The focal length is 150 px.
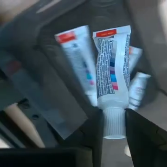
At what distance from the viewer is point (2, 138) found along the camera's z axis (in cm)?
22.8

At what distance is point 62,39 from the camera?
19.1cm

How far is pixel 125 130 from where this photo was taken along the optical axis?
3.52 inches

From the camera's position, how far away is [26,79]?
0.197m

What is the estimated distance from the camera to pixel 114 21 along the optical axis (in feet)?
0.612

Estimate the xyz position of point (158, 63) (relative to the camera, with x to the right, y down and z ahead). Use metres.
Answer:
(0.113, -0.030, 0.216)

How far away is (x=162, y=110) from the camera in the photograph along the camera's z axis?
256 mm

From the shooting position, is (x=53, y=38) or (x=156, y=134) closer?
(x=156, y=134)

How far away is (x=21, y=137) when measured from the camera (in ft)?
0.782

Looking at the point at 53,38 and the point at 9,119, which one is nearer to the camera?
the point at 53,38

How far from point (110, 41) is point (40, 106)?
0.136 m

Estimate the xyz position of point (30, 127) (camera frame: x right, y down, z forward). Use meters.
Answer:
(-0.082, 0.069, 0.246)

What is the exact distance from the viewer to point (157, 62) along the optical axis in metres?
0.215

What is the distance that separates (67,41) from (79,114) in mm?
114

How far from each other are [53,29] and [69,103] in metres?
0.106

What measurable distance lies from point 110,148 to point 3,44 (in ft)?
0.808
